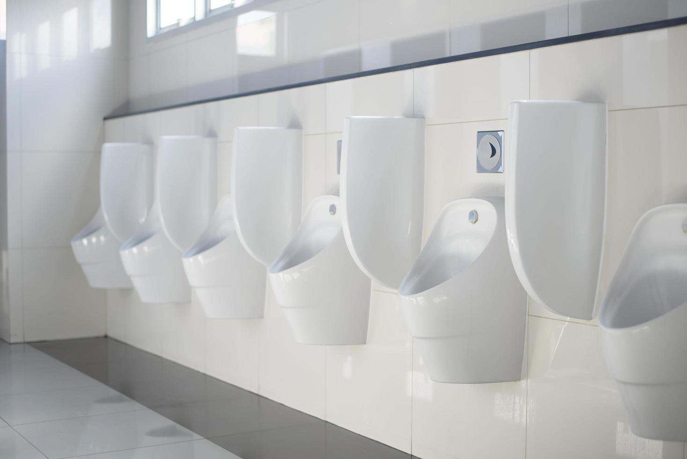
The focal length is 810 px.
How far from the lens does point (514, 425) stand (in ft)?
7.79

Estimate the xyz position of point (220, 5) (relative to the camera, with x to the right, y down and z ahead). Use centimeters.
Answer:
(-64, -117, 423)

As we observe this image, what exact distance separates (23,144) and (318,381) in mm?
2696

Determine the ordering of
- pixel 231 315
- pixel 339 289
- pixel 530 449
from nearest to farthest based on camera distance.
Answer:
pixel 530 449 < pixel 339 289 < pixel 231 315

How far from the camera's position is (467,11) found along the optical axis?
271cm

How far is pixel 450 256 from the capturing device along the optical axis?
2.46 m

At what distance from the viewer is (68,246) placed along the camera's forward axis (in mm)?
5062

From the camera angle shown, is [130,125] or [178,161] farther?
[130,125]

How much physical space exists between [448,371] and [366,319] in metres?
0.65

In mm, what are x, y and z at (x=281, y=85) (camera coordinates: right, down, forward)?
(-270, -629, 3547)

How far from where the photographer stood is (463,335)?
89.9 inches

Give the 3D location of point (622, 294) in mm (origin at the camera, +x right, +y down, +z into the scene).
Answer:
(668, 155, 1939)

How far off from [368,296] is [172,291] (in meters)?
1.48

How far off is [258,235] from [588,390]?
4.88 ft

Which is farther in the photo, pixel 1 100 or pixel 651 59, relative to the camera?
pixel 1 100

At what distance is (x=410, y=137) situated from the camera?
263 centimetres

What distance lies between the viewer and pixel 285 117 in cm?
335

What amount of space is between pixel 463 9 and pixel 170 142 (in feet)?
5.40

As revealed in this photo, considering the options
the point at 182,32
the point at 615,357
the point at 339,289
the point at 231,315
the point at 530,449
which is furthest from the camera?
the point at 182,32

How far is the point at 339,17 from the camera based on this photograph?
3.31 meters

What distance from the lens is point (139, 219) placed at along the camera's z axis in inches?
176

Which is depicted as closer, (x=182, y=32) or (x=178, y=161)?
(x=178, y=161)

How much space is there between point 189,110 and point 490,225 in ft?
7.23
